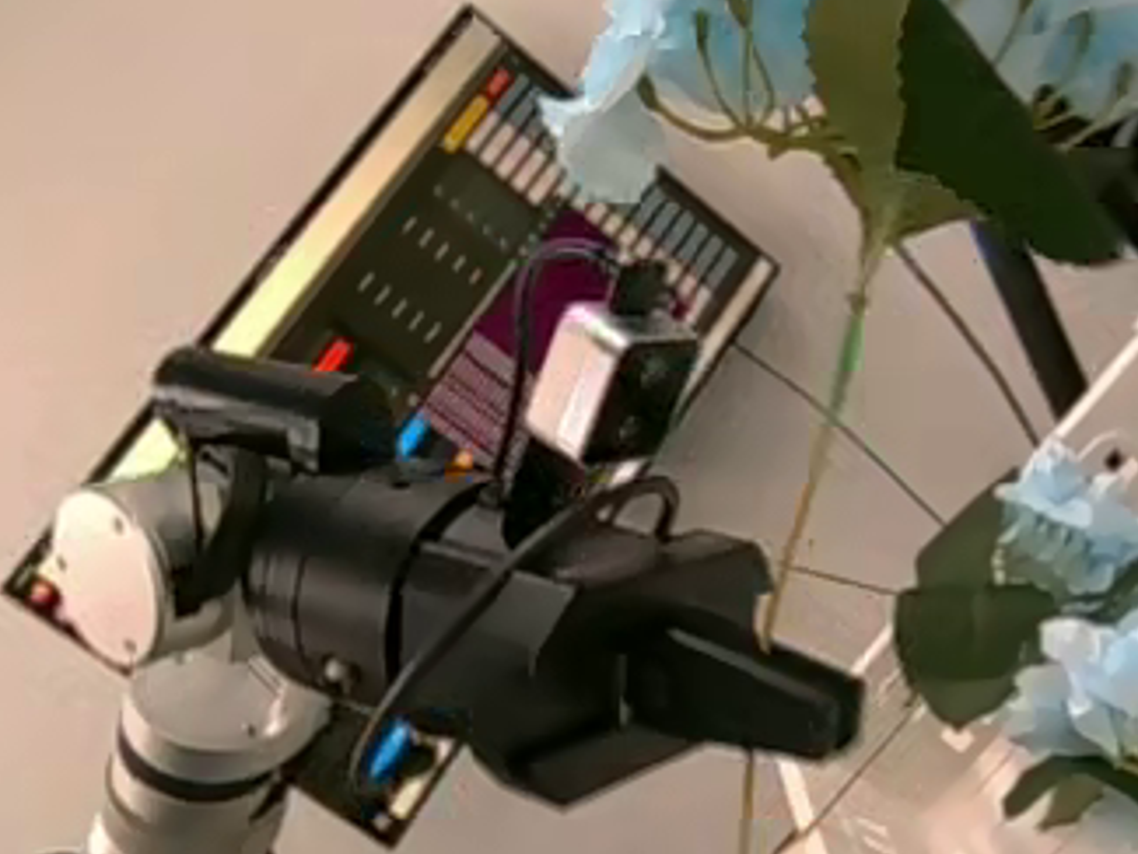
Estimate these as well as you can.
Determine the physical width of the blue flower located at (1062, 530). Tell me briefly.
The blue flower located at (1062, 530) has a width of 3.0 inches.
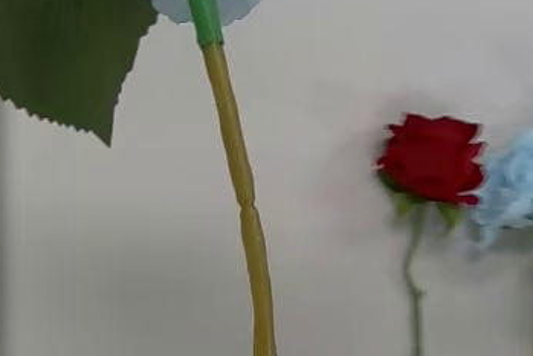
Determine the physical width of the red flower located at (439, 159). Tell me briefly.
The red flower located at (439, 159) has a width of 2.9 inches.
